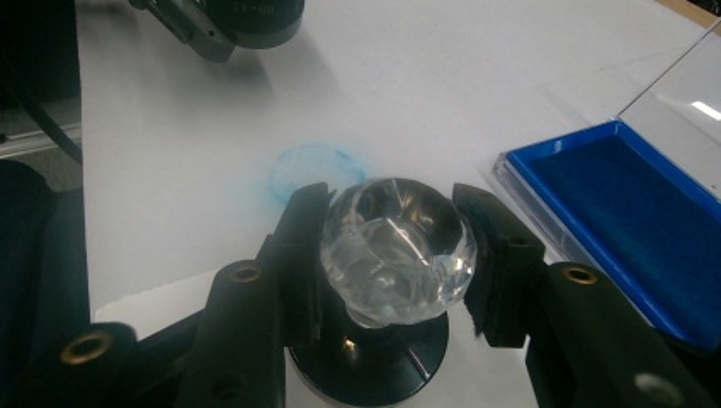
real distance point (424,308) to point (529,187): 13 cm
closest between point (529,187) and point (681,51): Point (529,187)
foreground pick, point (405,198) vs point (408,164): Point (405,198)
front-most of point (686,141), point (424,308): Point (424,308)
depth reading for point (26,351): 17 cm
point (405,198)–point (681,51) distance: 36 cm
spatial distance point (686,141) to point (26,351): 38 cm
